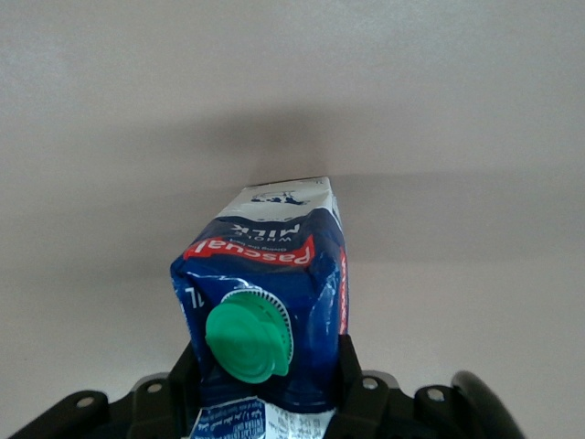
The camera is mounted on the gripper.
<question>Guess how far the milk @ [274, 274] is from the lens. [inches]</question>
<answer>Around 4.3 in.</answer>
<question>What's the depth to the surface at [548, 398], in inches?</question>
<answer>It's 15.1 in away.</answer>
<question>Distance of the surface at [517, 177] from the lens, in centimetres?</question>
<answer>Around 28.8 cm.</answer>
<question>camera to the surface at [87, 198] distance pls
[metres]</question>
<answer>0.328 m.</answer>
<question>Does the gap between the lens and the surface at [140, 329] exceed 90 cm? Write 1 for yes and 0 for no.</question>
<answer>0</answer>
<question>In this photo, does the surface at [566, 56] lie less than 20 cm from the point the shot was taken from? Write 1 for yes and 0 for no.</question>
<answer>0</answer>
